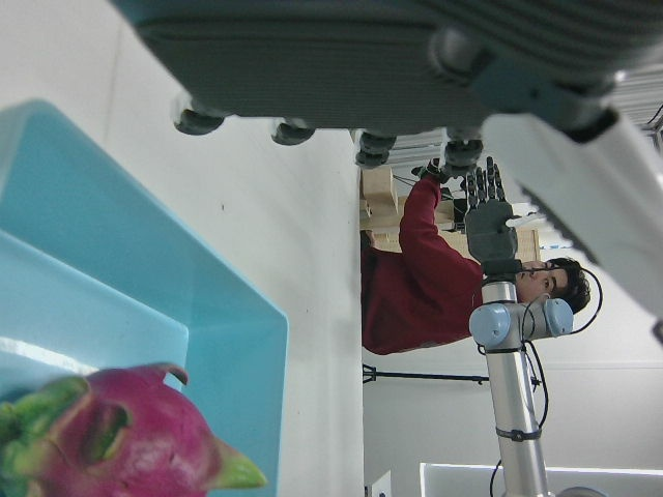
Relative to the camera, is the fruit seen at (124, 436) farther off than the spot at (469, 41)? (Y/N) Y
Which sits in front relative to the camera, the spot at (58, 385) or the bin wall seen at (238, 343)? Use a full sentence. Of the bin wall seen at (238, 343) and the spot at (58, 385), the one nearer the lens is the spot at (58, 385).
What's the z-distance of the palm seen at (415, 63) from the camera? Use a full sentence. The z-distance from the camera to the palm seen at (415, 63) is 8.3 cm.
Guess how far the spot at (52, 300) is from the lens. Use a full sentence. The spot at (52, 300) lies at roughly 31.2 cm from the camera.
